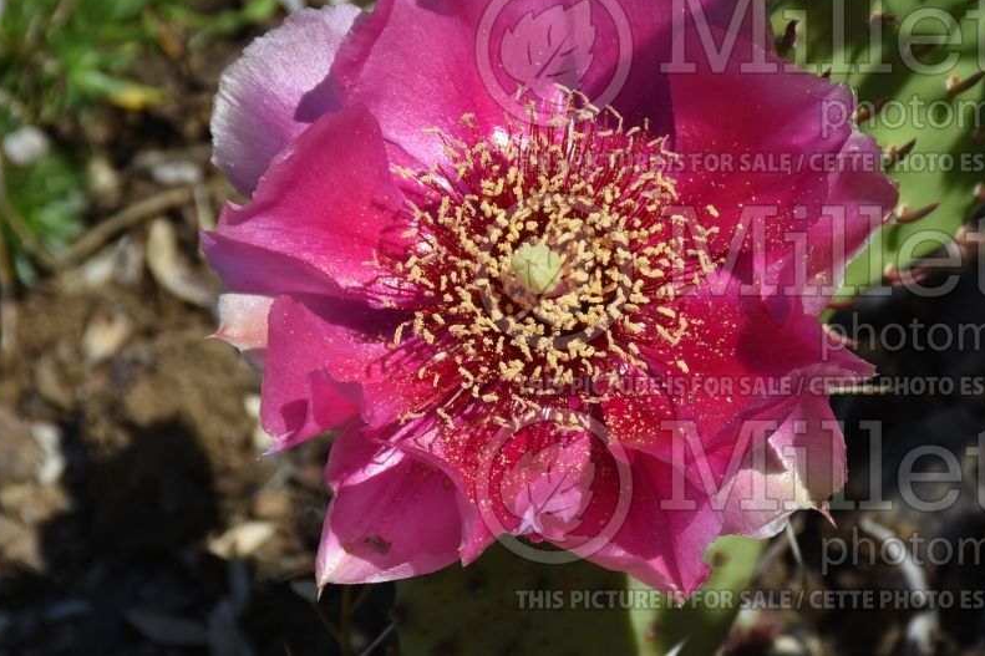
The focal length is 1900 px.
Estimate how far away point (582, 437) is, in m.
0.223
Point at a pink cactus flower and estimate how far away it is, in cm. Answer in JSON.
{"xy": [542, 257], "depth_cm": 23.2}
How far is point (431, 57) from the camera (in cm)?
22.2
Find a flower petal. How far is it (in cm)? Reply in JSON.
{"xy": [416, 60], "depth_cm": 22.1}
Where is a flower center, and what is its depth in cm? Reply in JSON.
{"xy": [546, 265], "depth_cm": 23.1}
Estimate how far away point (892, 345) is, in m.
0.302
